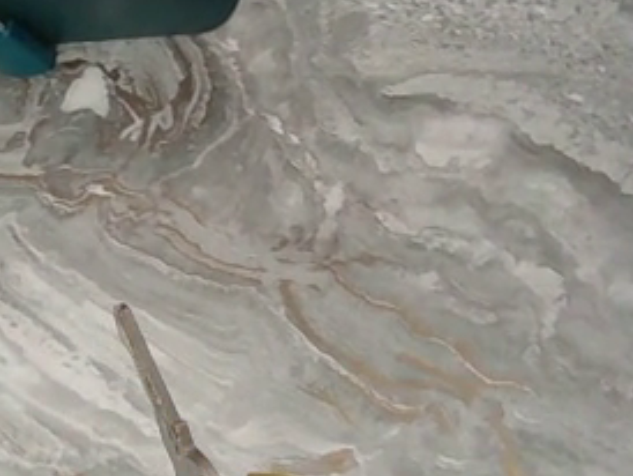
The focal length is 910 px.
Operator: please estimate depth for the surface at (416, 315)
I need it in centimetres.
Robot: Its depth is about 23.6 cm.
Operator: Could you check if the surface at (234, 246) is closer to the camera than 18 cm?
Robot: nope
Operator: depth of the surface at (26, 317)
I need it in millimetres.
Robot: 292 mm, roughly.
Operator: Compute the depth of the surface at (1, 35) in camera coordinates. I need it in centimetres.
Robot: 29.4 cm from the camera.
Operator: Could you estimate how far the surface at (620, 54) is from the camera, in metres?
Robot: I'd estimate 0.230 m.
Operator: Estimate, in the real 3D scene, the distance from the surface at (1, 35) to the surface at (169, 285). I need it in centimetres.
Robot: approx 10.6 cm
